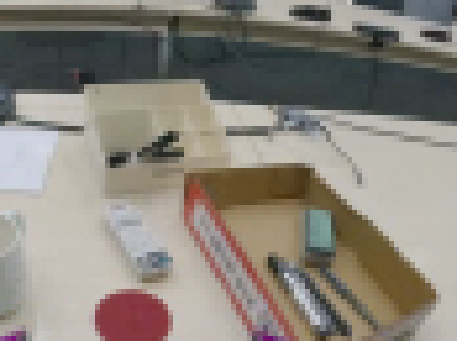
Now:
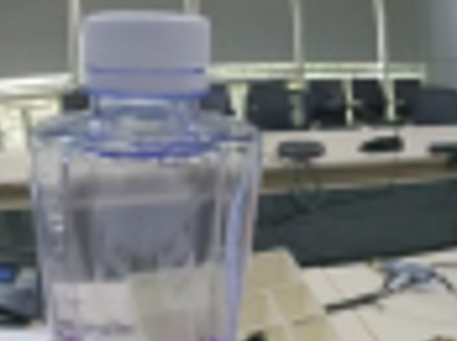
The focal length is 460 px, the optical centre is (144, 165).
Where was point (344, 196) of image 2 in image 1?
[268, 52]
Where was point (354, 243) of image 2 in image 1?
[272, 95]
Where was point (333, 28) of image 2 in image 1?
out of view
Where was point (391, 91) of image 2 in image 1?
out of view
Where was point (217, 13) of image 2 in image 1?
out of view
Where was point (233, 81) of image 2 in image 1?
out of view
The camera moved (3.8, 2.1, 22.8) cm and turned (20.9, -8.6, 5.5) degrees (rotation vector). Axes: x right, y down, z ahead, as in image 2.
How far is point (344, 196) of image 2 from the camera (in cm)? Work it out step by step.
Same point in image 1: (268, 52)
Lens distortion: too large to triangulate
Depth ≈ 180.4 cm
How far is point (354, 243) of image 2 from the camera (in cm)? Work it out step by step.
Same point in image 1: (272, 95)
Lens distortion: too large to triangulate
Depth ≈ 184.4 cm
